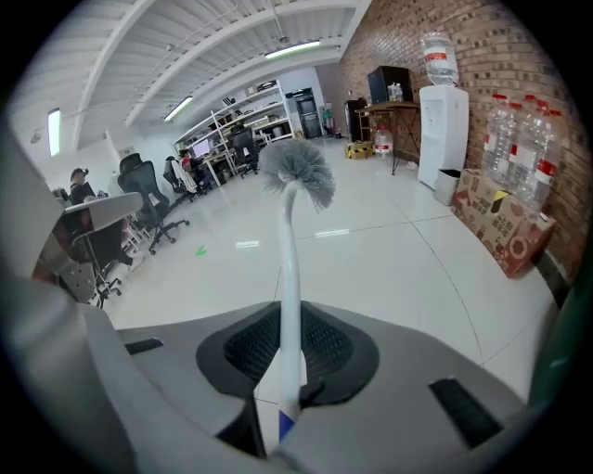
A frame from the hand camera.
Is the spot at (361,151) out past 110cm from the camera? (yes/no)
Yes.

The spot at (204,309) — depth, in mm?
645mm.

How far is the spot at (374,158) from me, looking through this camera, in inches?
75.8in.

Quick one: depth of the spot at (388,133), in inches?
56.9in.

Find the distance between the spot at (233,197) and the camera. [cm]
205.6cm.

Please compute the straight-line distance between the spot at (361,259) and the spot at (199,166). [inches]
156.1in.

